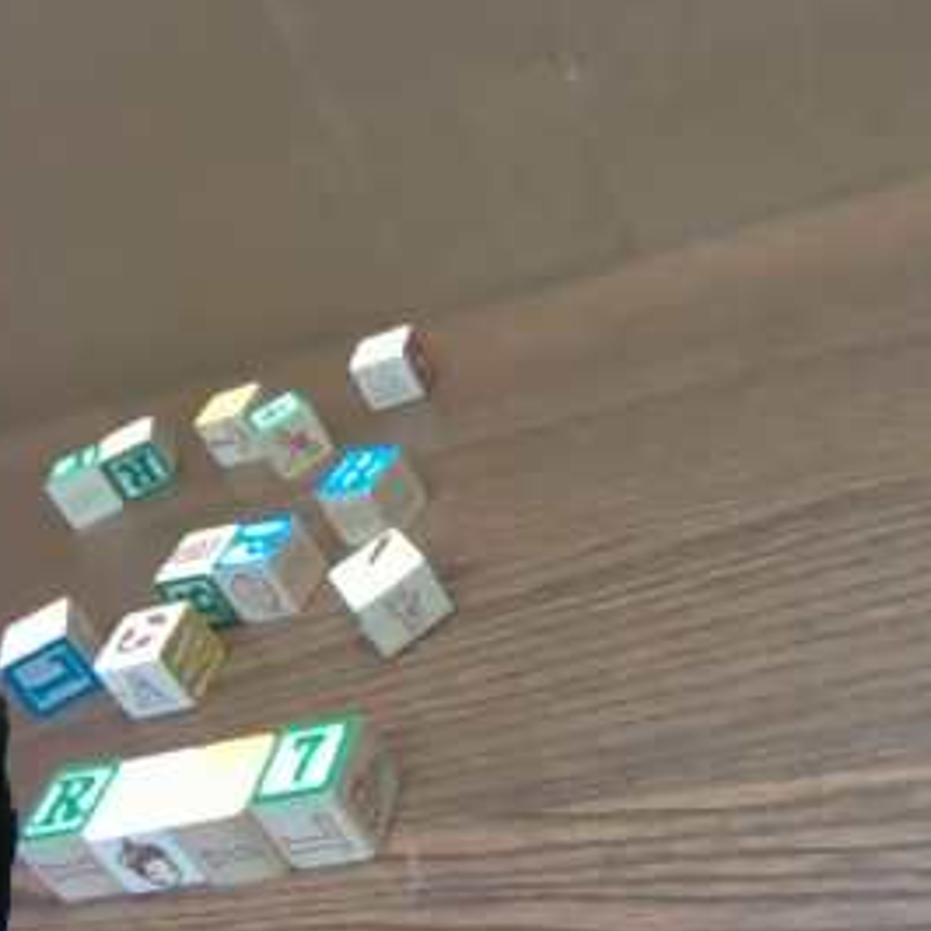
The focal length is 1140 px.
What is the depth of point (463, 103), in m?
0.627
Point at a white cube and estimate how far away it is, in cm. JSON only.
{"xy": [390, 586], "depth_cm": 40.7}
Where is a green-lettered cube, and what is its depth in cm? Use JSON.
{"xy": [61, 859], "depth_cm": 35.5}
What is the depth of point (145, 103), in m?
0.667
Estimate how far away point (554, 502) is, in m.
0.465
